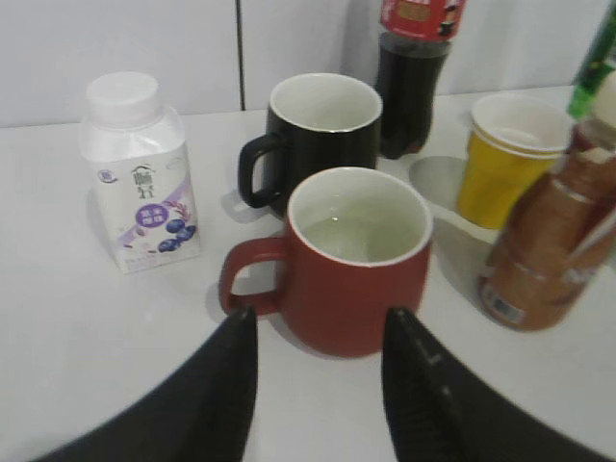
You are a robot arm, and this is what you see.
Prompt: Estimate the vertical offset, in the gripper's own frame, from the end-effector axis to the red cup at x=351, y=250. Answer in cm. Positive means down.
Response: 5.1

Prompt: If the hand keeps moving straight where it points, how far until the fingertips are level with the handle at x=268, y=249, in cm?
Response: 12.4

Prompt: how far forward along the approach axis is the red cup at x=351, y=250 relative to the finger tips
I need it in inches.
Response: 6.3

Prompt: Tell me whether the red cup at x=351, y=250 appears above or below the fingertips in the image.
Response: above

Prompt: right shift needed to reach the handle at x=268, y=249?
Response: no

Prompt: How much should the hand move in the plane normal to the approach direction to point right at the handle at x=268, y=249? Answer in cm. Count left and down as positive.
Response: [2.4, 3.3]

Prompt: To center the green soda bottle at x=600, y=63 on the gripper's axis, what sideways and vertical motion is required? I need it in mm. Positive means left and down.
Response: [-197, -52]

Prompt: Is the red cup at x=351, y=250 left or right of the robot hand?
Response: right

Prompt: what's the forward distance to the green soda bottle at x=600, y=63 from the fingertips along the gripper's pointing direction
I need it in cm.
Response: 24.5

